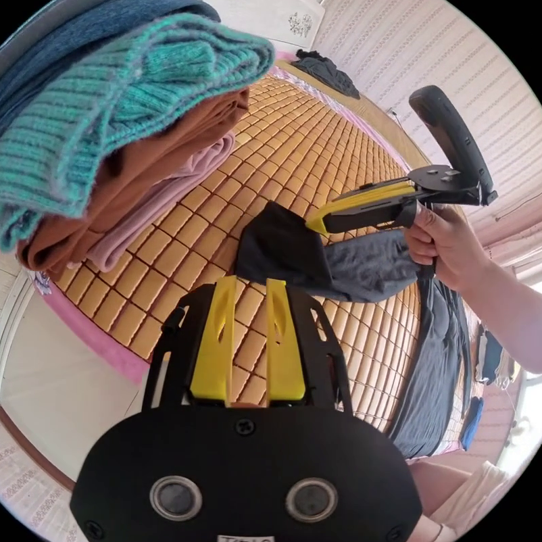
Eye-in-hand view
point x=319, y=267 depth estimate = 23.5 centimetres.
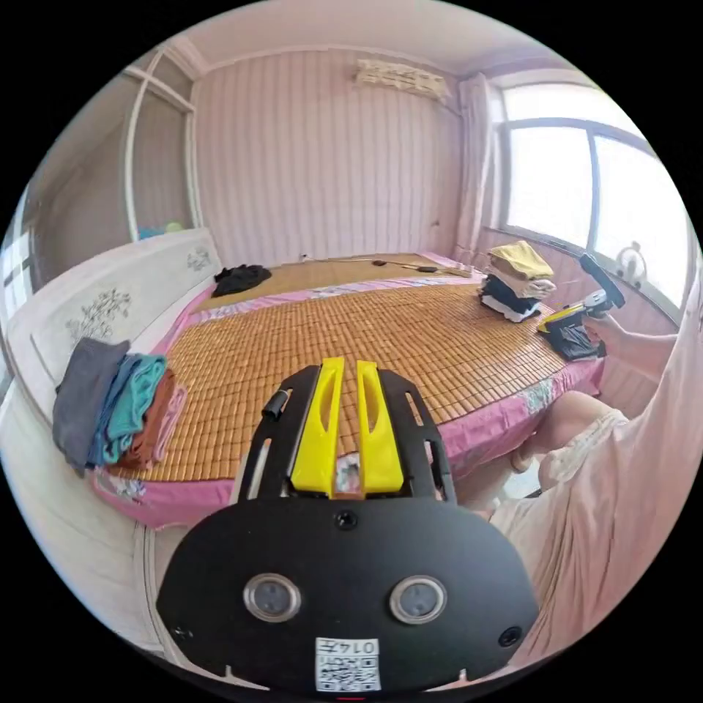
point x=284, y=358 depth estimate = 62.7 centimetres.
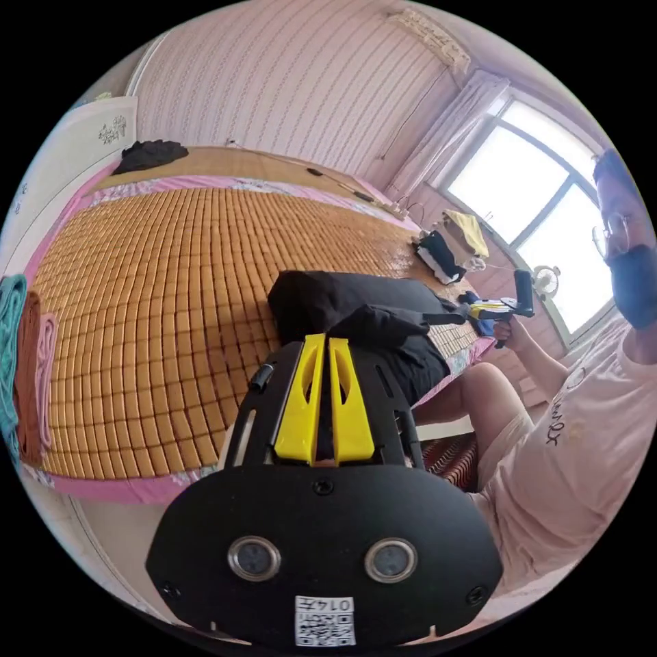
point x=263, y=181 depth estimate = 69.3 centimetres.
